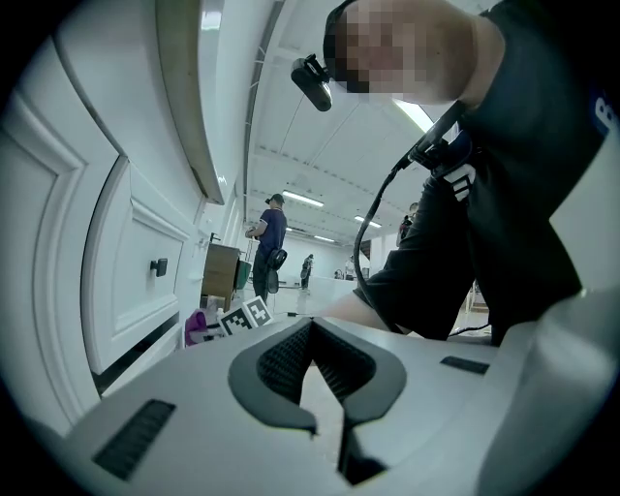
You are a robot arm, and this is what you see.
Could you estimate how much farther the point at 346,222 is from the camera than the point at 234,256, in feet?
11.7 feet
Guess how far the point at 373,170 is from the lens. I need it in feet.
9.3 feet
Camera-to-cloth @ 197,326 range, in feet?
0.9 feet
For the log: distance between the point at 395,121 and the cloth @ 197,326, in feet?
8.9 feet
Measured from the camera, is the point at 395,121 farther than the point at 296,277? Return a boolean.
False
